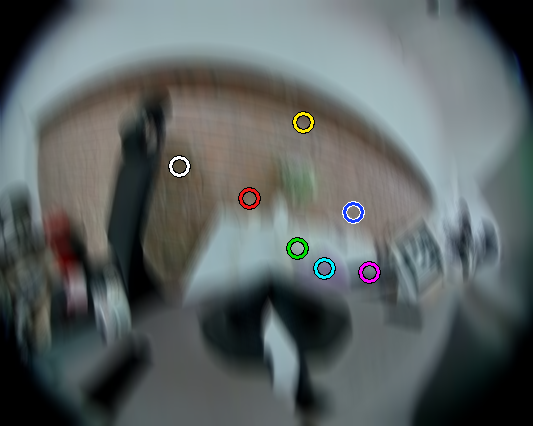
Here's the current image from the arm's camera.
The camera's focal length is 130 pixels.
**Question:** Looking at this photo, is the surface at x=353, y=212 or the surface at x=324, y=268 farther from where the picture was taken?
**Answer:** The surface at x=353, y=212

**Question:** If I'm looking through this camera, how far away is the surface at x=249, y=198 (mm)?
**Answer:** Approximately 608 mm

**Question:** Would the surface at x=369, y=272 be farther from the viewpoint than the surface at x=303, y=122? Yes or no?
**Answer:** No

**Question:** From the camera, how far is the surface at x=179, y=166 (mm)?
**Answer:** Approximately 496 mm

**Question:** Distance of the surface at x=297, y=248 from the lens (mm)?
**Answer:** Approximately 317 mm

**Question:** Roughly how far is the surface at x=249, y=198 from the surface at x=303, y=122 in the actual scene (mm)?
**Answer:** Approximately 481 mm

